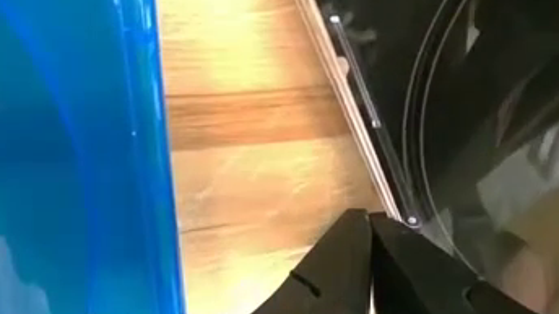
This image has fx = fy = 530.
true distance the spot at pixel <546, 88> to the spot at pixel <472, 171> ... 1in
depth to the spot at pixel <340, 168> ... 4in
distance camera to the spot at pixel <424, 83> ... 4in
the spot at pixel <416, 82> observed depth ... 4in
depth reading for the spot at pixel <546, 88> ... 4in
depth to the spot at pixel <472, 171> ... 4in
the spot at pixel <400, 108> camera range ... 4in
